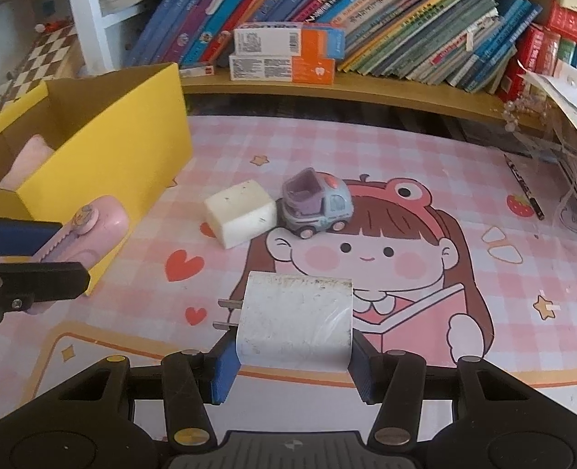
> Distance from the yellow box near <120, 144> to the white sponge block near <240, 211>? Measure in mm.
It comes to 122 mm.
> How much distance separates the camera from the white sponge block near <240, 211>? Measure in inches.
It's about 10.9 in away.
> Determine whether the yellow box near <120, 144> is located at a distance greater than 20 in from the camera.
No
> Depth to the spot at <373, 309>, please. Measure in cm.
Looks like 24.4 cm.
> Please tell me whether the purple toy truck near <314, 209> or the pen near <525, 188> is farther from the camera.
Looks like the pen.
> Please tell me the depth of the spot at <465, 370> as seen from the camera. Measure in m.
Roughly 0.077 m from the viewpoint.
